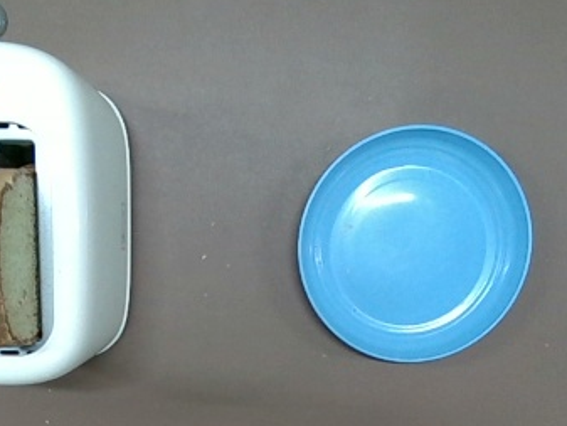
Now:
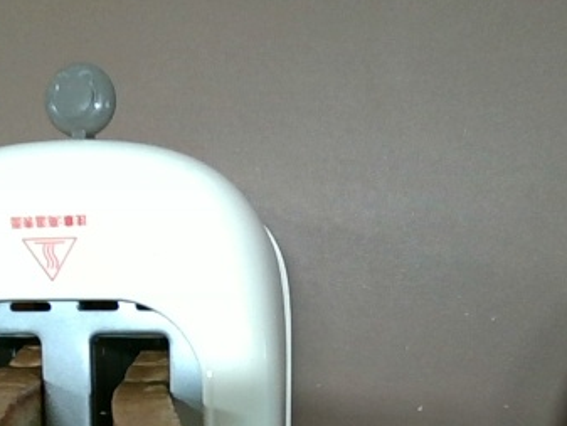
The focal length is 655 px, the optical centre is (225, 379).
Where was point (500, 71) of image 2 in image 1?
[259, 11]
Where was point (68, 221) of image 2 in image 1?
out of view
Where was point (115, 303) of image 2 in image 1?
[7, 124]
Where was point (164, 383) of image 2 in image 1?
[33, 172]
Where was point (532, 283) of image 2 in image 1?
[278, 146]
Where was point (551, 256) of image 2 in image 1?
[289, 129]
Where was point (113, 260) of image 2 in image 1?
[5, 101]
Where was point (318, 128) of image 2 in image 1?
[149, 43]
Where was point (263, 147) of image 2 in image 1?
[115, 54]
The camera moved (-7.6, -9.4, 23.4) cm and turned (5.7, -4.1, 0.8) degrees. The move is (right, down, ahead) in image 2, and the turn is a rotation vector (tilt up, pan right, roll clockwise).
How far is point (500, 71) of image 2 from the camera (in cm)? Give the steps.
Match in image 1: (259, 11)
Lens distortion: small
Corrected for the turn = (259, 11) rotated by (-5.7, 4.1, -0.8) degrees = (299, 90)
Disparity in x = 299 − 500 = -201 px
Pixels from centre = 299 − 225 = 74 px
Depth = (focal length × move right − pixels from centre × move ahead) / disparity = (655 × (-7.6) − 74 × 23.4) / (-201) = (-4978 − 1731.6) / (-201) = -6709.6 / (-201) = 33.4 cm
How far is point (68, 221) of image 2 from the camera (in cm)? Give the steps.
Match in image 1: out of view, so can't triangulate
Depth ≈ 19.6 cm
